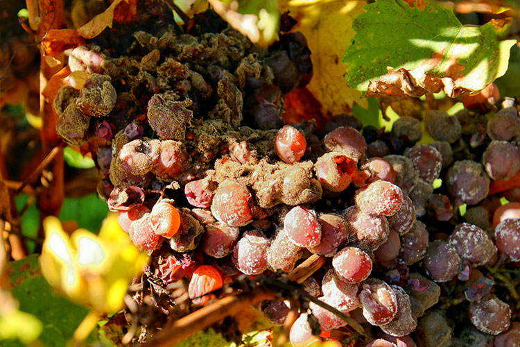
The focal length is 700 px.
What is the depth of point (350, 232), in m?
0.227
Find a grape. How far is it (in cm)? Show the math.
Pixel: (401, 316)
Edges: (399, 336), (403, 289)
Apparent span = sqrt((403 - 399)^2 + (336 - 289)^2) = 47 px
Actual span ≈ 1.5 cm
Distance from the camera = focal length * actual span / apparent span = 700 * 1.5 / 47 = 22.3 cm
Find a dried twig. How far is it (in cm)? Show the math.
Pixel: (39, 168)
Edges: (15, 194), (59, 147)
Apparent span = sqrt((59 - 15)^2 + (194 - 147)^2) = 64 px
Actual span ≈ 2.7 cm
Distance from the camera = focal length * actual span / apparent span = 700 * 2.7 / 64 = 29.5 cm
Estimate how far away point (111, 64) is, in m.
0.241
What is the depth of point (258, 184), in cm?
22.5
